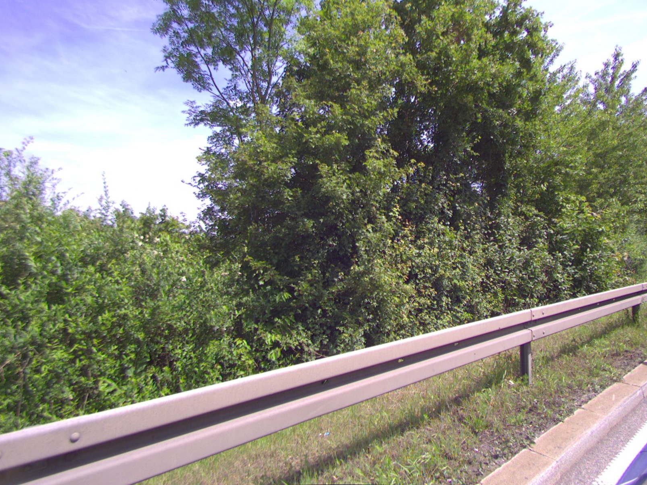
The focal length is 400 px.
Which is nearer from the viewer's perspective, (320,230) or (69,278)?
(69,278)

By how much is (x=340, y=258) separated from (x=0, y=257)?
4.05m

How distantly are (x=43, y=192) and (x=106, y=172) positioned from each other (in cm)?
116

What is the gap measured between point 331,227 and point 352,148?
1204 millimetres

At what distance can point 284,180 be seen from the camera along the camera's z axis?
5.89 meters

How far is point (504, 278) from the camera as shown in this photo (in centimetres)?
801

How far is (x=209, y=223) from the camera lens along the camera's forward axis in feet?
30.1

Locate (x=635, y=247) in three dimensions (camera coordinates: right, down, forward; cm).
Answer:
(938, 16, 1161)

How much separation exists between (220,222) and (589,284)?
29.7 ft

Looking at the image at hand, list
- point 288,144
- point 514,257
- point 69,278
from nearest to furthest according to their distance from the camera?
point 69,278 → point 288,144 → point 514,257

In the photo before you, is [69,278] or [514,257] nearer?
[69,278]

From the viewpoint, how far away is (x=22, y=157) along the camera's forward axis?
4.34 metres

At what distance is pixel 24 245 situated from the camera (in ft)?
12.3

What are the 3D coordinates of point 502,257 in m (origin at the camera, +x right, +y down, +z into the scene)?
(3.69, 0.31, 8.11)

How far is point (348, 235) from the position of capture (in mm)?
5846

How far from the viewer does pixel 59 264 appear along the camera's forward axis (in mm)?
3837

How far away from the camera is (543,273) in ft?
27.3

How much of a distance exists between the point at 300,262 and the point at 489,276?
15.5ft

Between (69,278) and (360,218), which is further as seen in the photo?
(360,218)

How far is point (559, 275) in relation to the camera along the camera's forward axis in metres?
8.84

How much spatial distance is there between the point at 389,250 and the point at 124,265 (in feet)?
11.9

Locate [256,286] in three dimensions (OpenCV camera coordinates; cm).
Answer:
(-96, 61, 586)

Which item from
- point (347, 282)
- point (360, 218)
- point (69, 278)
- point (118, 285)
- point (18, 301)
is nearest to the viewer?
point (18, 301)
